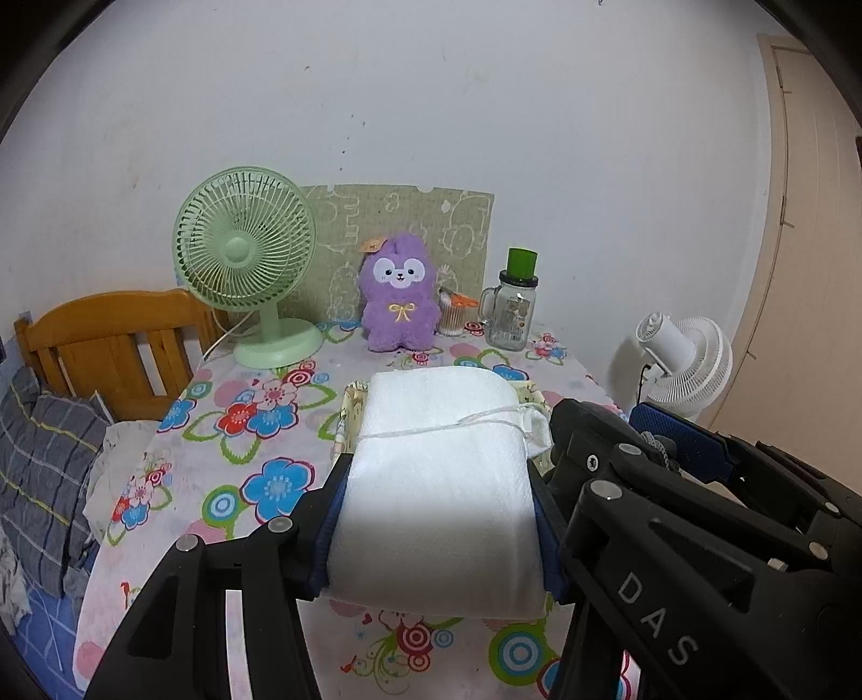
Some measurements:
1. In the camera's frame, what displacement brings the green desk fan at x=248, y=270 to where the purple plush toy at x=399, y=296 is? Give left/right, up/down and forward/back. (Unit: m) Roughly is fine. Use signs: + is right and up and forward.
(0.19, -0.01, 0.17)
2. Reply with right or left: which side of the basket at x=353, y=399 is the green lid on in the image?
right
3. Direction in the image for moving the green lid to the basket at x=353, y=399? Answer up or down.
down
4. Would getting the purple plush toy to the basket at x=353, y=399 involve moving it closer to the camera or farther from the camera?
closer
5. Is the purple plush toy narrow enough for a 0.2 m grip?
yes
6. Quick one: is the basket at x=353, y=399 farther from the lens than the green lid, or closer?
closer
